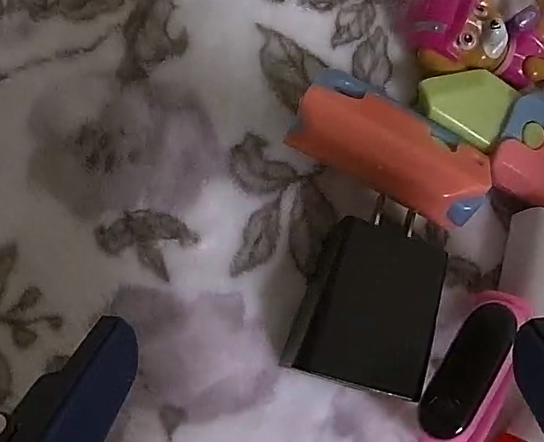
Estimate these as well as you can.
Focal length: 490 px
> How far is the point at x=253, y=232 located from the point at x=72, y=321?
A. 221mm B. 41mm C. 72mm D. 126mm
C. 72mm
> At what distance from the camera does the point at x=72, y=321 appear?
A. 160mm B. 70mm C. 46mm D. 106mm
A. 160mm
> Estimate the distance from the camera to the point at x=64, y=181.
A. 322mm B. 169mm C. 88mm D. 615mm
B. 169mm
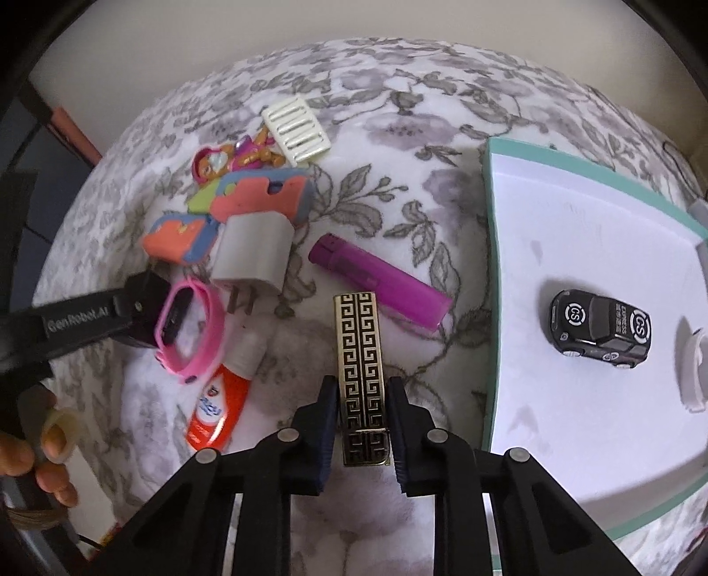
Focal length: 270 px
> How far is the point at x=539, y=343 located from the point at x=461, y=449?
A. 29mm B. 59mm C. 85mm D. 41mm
C. 85mm
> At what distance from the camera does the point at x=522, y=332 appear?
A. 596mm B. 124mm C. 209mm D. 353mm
B. 124mm
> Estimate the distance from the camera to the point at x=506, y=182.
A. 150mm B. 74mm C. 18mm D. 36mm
A. 150mm
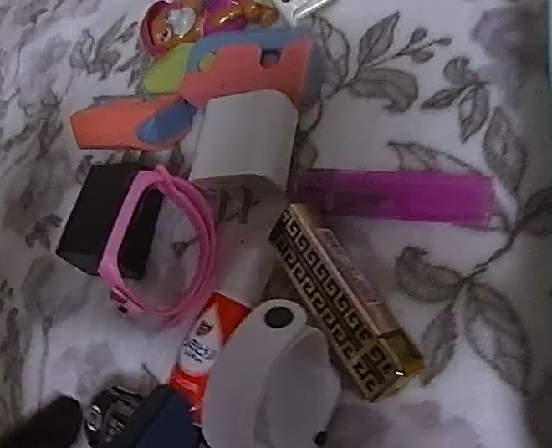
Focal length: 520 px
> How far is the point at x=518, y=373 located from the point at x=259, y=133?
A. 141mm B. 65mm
A. 141mm
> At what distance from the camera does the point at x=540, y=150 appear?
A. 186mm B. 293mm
A. 186mm
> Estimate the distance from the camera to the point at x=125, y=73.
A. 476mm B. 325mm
B. 325mm
